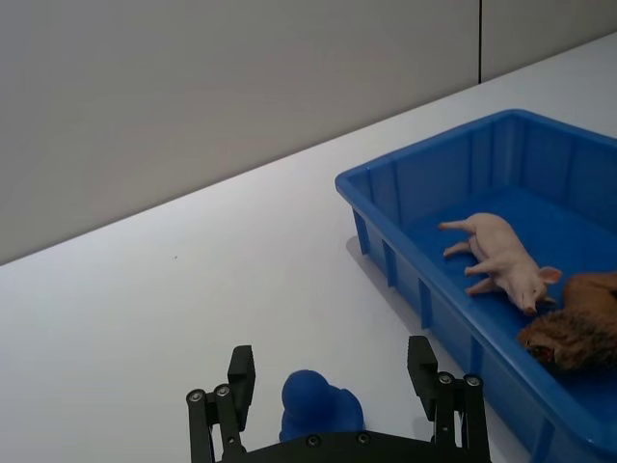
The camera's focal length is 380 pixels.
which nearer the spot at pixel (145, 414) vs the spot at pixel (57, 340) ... the spot at pixel (145, 414)
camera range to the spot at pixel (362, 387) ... 229 mm
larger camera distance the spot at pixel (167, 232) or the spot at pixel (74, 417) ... the spot at pixel (167, 232)
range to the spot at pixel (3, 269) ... 425 mm
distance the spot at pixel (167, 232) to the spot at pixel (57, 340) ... 145 mm
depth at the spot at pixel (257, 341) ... 272 mm
